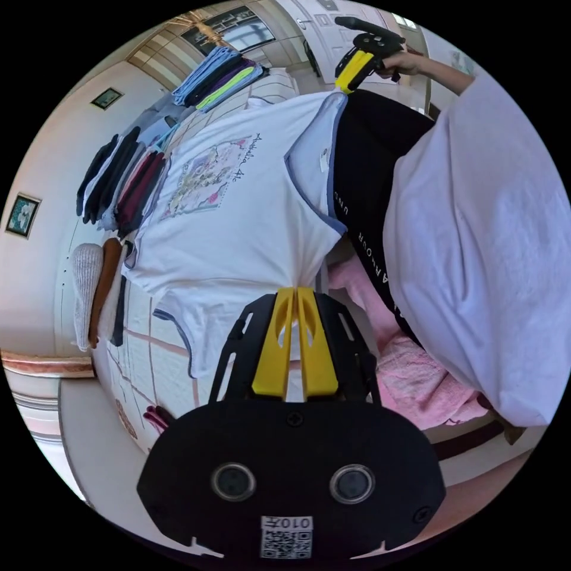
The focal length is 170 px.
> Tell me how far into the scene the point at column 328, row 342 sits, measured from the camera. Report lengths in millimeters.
Approx. 81 millimeters
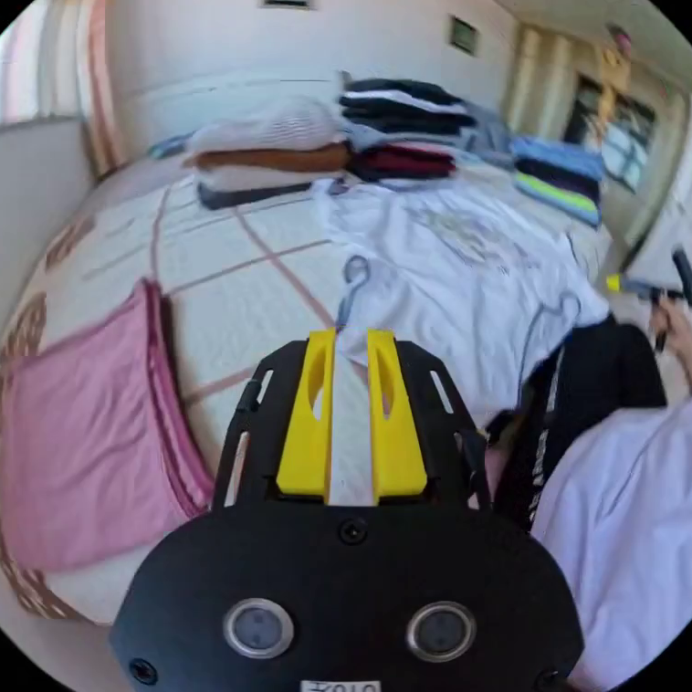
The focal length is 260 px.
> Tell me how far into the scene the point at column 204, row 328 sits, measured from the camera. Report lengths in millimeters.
Approx. 350 millimeters
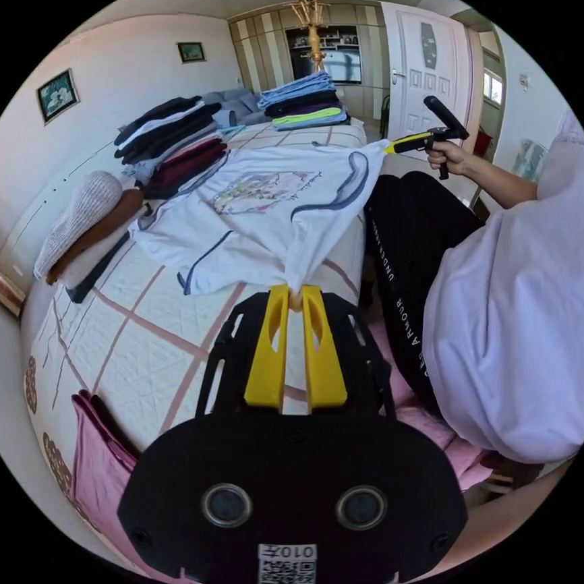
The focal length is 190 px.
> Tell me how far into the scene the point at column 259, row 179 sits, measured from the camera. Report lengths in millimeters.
Approx. 534 millimeters
